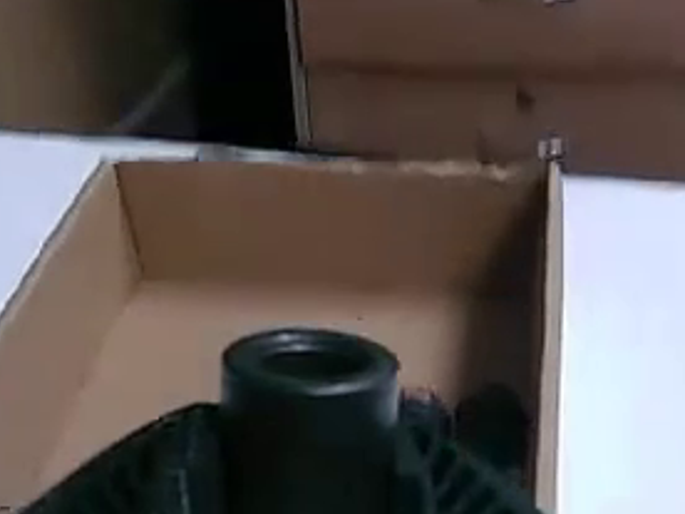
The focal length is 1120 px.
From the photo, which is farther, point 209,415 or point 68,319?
point 68,319

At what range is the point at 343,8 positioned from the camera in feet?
3.202

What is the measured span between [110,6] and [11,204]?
0.740 metres

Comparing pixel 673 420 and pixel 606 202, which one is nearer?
pixel 673 420

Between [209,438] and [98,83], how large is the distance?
3.363ft

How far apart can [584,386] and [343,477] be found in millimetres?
215

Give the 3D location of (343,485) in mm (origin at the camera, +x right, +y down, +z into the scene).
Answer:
(0, 25, 123)

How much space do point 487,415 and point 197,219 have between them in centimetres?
11.8

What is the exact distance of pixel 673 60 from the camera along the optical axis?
951 millimetres

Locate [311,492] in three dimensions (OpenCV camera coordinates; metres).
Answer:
(-0.003, 0.026, 0.122)

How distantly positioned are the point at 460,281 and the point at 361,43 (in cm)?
67.3

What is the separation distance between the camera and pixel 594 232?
38.0 cm

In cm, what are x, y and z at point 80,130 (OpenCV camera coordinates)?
(-25.5, -12.3, 108.6)

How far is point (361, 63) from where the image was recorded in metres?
1.008

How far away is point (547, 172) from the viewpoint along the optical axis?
1.060 feet

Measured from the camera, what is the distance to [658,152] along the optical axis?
3.297ft

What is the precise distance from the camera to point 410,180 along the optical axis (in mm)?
337

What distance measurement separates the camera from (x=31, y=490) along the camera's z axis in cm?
30.4

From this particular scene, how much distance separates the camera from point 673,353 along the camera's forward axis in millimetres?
332

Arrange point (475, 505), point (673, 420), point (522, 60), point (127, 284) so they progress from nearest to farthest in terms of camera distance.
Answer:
point (475, 505)
point (673, 420)
point (127, 284)
point (522, 60)

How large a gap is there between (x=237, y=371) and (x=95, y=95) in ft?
3.360

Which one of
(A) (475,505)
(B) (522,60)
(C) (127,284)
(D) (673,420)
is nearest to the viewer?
(A) (475,505)

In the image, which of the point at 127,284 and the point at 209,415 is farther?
the point at 127,284
